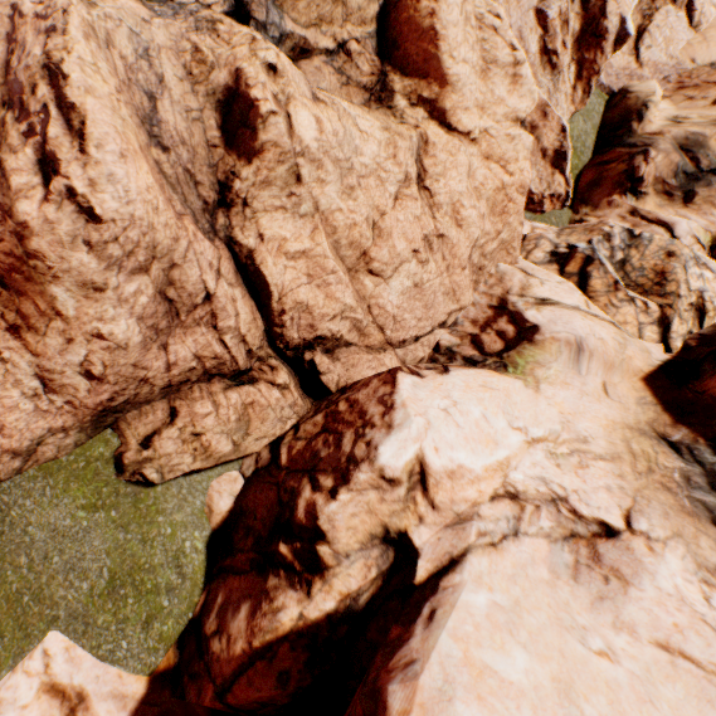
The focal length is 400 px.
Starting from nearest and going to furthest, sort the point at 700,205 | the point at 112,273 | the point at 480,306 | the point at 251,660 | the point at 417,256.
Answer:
the point at 251,660, the point at 112,273, the point at 417,256, the point at 480,306, the point at 700,205

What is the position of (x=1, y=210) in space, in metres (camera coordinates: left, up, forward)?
(4.47, 1.84, 5.00)

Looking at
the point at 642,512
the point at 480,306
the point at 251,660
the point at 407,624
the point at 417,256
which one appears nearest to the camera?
the point at 407,624

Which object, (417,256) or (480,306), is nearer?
(417,256)

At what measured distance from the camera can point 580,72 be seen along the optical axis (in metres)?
10.5

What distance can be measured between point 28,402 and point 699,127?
15677mm

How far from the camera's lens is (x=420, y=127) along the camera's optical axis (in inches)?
296

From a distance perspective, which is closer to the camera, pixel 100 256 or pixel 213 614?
pixel 100 256

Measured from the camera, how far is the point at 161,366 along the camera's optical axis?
631 cm

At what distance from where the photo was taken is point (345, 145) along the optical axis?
684 centimetres

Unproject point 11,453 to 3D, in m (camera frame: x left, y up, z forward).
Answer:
(5.40, -1.49, 6.12)

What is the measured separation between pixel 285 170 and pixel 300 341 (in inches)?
111

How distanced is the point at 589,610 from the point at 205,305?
6.75 meters

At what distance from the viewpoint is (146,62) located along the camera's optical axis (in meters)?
5.73

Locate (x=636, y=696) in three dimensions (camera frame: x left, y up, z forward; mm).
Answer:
(-2730, -3333, 3931)

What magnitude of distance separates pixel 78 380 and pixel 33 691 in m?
4.23

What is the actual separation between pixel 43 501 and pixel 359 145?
7.76m

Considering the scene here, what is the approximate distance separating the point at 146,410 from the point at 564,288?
27.4 ft

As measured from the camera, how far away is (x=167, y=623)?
19.0 feet

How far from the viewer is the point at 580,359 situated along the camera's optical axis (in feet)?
24.3

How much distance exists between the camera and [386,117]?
299 inches

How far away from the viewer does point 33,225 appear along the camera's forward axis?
486cm
